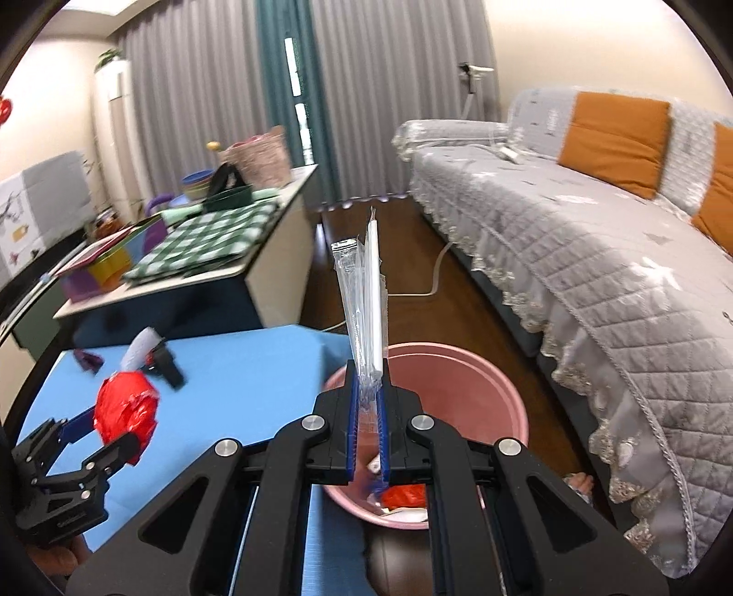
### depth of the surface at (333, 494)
Around 22.3 cm.

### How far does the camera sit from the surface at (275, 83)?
It's about 150.7 cm away.

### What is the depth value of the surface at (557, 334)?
The camera is 44.8 cm from the surface at (557, 334).

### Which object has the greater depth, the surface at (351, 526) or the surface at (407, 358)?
That would be the surface at (407, 358).

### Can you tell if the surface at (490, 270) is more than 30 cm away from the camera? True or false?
true

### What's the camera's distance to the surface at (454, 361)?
36.6 cm or so.

